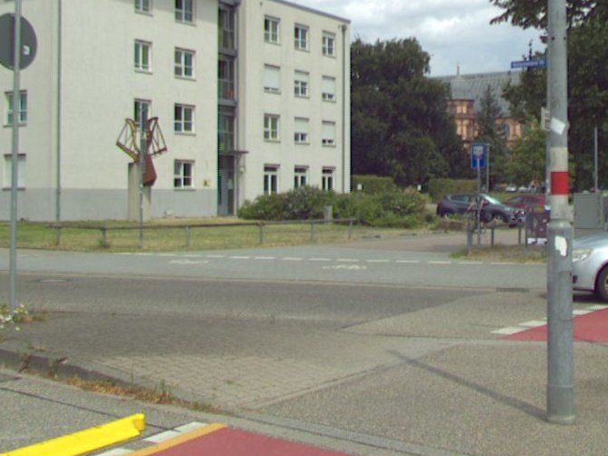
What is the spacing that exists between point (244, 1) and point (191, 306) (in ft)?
127

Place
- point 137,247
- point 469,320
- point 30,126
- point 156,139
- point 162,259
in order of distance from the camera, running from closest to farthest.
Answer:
point 469,320 → point 162,259 → point 137,247 → point 30,126 → point 156,139

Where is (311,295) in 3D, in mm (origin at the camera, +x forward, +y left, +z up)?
(13723, -126, -983)

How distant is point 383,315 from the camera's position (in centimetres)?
1112

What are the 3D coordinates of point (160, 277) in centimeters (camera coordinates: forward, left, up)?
(1742, 270, -90)

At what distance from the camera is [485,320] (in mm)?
10536

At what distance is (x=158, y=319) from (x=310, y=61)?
146 feet

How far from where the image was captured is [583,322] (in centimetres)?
1044

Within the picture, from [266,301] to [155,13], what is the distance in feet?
108

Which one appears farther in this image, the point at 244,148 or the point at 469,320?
the point at 244,148

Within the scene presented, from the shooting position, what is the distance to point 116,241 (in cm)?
2970

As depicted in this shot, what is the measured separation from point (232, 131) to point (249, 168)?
2180 mm

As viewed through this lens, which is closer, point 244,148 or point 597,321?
point 597,321

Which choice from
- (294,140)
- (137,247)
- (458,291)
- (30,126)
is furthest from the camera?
(294,140)

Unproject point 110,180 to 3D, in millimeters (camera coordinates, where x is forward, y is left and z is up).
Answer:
(41301, 8681, 2144)

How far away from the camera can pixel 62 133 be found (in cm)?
3895

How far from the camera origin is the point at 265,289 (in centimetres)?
1476

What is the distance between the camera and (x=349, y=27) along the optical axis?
57617mm

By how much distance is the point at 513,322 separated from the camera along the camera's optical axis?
10545mm

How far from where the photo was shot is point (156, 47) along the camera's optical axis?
43.4 meters

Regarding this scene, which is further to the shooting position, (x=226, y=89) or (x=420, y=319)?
(x=226, y=89)

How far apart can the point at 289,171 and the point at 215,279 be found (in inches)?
1400

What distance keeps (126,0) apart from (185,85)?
5.25m
